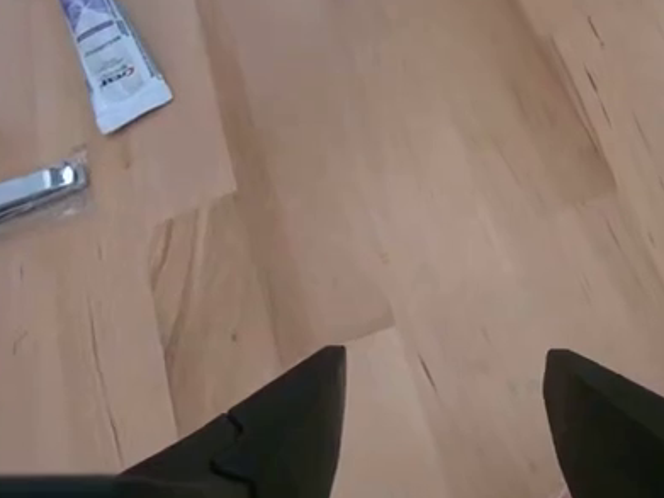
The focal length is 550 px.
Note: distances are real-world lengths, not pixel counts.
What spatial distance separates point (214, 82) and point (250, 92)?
0.020 m

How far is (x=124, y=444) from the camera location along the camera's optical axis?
21.8 cm

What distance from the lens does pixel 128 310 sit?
0.781ft

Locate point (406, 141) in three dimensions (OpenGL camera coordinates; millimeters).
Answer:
(31, 43, -222)

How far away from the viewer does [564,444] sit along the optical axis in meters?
0.090

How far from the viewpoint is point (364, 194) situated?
8.67 inches

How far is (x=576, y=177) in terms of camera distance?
194 mm

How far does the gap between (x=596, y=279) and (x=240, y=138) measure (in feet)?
0.519

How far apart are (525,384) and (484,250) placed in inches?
1.97

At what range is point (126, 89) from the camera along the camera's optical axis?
0.272 m

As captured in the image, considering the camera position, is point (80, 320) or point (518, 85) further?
point (80, 320)

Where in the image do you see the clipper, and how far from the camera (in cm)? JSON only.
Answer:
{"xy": [4, 203], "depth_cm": 26.7}

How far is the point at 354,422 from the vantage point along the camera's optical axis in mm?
192

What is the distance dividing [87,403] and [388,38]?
195 millimetres

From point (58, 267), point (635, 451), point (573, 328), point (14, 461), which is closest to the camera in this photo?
point (635, 451)

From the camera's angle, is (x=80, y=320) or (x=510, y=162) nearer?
(x=510, y=162)

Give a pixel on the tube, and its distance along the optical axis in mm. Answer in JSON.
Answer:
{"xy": [112, 41], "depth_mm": 277}

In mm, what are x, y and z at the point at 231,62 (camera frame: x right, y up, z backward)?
(-44, 85, -265)

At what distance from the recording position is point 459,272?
19.7cm
